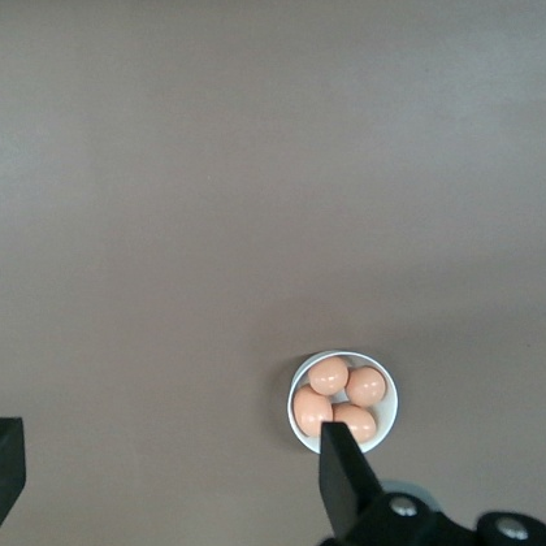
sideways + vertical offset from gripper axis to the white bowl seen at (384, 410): 0.20 m right, then 0.16 m down
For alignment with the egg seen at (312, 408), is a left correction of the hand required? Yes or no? No
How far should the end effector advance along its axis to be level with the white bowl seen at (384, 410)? 0.36 m
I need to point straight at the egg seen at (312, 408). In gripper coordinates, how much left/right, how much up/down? 0.12 m right, then 0.15 m down
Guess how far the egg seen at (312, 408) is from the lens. 0.53 m
